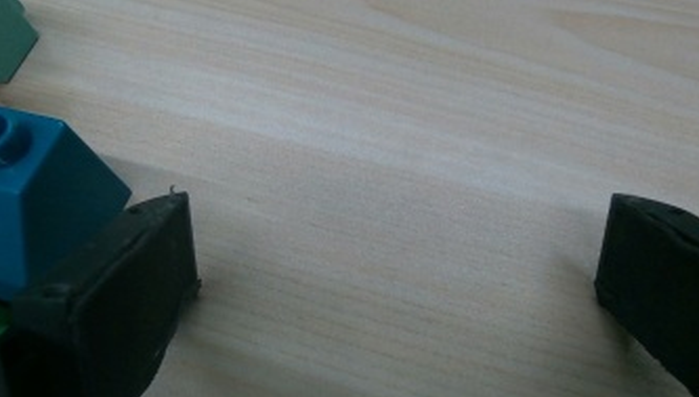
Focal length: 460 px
Please determine whether the spot at pixel (66, 66) is closer to the camera than the spot at pixel (72, 181). Format: JSON -> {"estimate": false}
Please determine whether the spot at pixel (479, 303) is closer to the camera than the spot at pixel (630, 68). Format: JSON -> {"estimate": true}
Please determine whether the spot at pixel (234, 26) is closer to the camera than the spot at pixel (551, 204). Format: JSON -> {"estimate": false}
camera to the spot at pixel (257, 150) distance pls
[inches] Format: JSON -> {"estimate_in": 4.6}
What is the Euclidean distance between the spot at pixel (72, 181) and the spot at pixel (66, 66), in inches? Format: JSON -> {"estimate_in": 2.3}
What is the direct line distance between the spot at pixel (234, 26) and the spot at pixel (551, 204), in inches? Format: JSON -> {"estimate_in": 4.0}
Tell me the distance between the spot at pixel (630, 68) and the spot at pixel (257, 150). [inches] Format: JSON -> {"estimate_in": 4.2}
